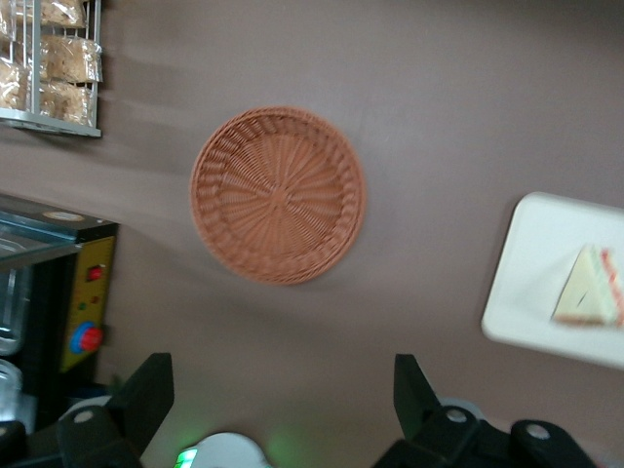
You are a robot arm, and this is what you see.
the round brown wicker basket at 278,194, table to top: 5.5 cm.
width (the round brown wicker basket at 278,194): 29.0 cm.
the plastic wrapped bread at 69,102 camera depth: 62.3 cm.
